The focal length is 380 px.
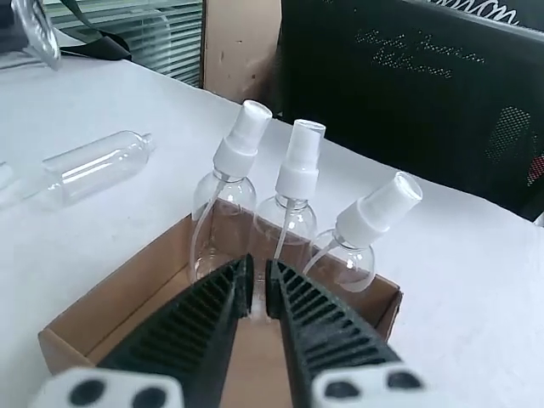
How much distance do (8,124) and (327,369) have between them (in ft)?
1.53

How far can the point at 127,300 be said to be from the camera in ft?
0.81

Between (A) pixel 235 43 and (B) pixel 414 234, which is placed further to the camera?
(A) pixel 235 43

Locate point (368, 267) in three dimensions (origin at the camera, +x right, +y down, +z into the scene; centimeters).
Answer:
(4.9, 3.6, 21.6)

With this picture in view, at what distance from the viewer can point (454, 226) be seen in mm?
405

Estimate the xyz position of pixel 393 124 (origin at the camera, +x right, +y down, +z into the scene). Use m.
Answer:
(0.165, -0.116, 0.559)

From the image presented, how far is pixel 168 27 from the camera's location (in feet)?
3.47

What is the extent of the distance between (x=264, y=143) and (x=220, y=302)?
1.250 feet

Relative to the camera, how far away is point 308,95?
2.029 feet

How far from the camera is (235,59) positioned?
4.166ft

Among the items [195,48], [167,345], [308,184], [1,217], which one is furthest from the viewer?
[195,48]

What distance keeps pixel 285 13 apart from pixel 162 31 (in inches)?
24.69

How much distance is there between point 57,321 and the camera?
0.634 feet

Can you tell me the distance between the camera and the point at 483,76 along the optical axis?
0.44 metres

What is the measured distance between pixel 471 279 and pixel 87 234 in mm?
337

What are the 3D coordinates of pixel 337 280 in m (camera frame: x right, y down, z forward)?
(0.033, 0.045, 0.224)

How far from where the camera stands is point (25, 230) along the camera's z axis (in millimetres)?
307

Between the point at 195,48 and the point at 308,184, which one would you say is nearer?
the point at 308,184

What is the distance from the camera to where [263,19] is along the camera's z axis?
4.215 ft

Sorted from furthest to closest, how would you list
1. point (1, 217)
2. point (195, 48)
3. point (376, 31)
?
point (195, 48), point (376, 31), point (1, 217)

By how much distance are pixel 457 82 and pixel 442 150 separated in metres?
0.11

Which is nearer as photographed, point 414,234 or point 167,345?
point 167,345

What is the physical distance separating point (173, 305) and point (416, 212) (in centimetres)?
35.5
